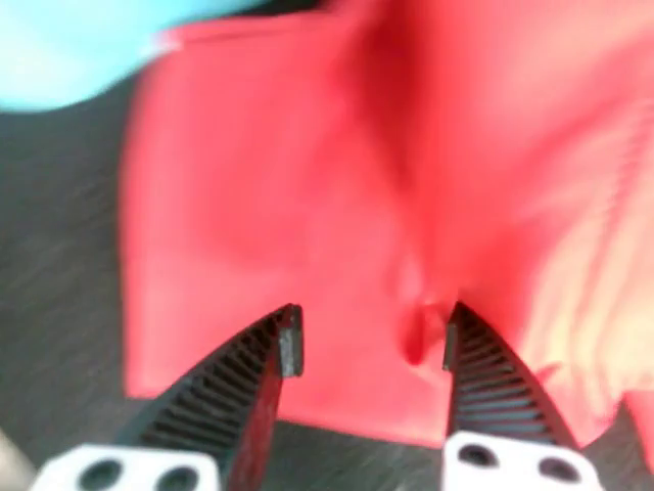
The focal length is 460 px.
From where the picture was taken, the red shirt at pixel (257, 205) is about 7 in away.
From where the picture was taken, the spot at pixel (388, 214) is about 6 in away.
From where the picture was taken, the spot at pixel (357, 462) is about 7 in away.
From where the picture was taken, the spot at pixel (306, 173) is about 6 in away.
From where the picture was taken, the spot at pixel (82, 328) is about 8 in away.
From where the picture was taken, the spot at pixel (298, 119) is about 6 in away.
